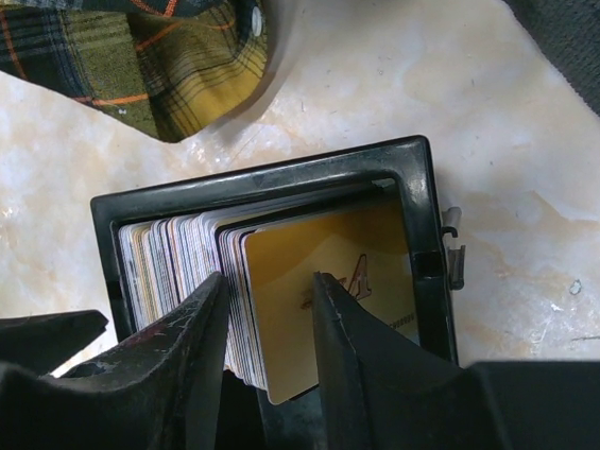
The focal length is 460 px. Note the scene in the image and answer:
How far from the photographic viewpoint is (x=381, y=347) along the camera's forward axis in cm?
8.6

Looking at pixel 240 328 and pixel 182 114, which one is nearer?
pixel 240 328

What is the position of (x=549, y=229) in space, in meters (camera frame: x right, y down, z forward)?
(0.099, 0.002, 0.185)

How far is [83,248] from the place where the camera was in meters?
0.271

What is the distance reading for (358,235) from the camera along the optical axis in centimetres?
15.0

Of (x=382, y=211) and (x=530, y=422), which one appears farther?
(x=382, y=211)

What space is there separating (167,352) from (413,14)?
0.554 feet

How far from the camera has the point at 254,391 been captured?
21.5 cm

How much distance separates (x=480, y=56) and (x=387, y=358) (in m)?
0.148

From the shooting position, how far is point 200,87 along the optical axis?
205 mm

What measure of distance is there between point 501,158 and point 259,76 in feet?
0.356

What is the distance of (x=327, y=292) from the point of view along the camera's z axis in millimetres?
121

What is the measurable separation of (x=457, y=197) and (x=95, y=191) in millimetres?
196

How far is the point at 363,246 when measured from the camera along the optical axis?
152mm

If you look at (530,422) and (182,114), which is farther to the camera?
(182,114)

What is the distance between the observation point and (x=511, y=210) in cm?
18.8

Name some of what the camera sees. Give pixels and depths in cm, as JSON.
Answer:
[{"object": "black tray", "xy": [259, 180], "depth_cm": 14.0}, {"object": "gold-faced card", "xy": [344, 241], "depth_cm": 14.7}]

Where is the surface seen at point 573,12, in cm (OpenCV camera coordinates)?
(8.1, -6.3, 13.6)
